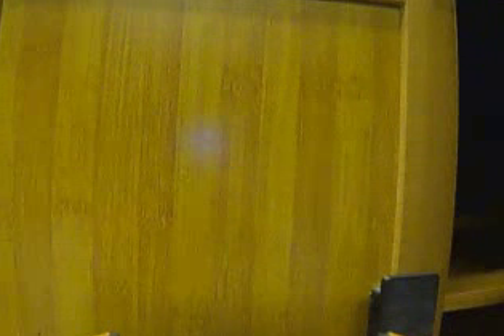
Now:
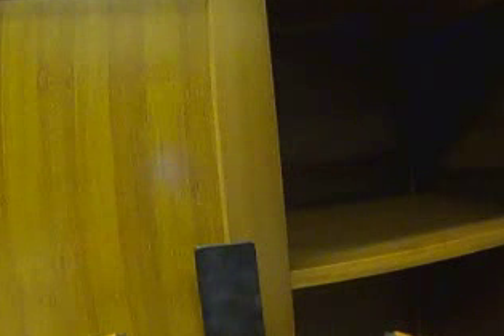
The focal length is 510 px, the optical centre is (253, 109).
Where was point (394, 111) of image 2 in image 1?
[485, 130]
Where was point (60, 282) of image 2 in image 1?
[216, 300]
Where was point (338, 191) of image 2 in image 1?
hidden
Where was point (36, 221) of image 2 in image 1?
[202, 236]
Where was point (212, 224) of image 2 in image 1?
[382, 251]
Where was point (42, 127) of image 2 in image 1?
[223, 135]
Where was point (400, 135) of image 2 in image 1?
[487, 154]
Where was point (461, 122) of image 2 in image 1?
out of view
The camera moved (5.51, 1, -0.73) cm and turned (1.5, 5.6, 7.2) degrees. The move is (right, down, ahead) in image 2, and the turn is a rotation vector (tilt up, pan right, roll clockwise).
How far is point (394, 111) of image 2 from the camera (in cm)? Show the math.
In image 1: (485, 130)
Lens distortion: too large to triangulate
Depth by eye ≈ 62.4 cm
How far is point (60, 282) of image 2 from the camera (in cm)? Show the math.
In image 1: (216, 300)
Lens distortion: too large to triangulate
Depth by eye ≈ 17.9 cm
